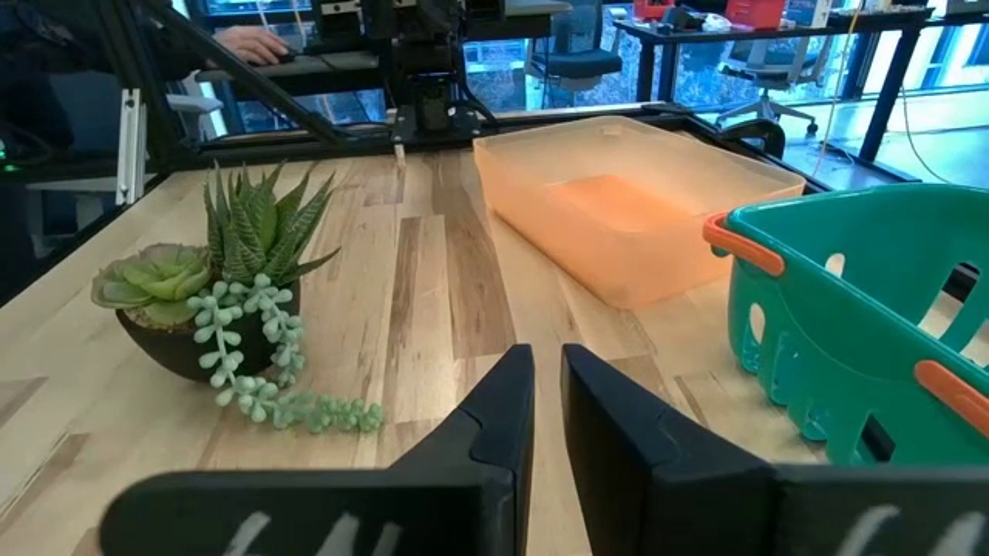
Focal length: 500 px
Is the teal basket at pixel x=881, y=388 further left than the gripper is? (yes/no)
no
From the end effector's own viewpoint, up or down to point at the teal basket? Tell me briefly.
Down, as the camera sees it.
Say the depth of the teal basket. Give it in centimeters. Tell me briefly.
18.8 cm from the camera.
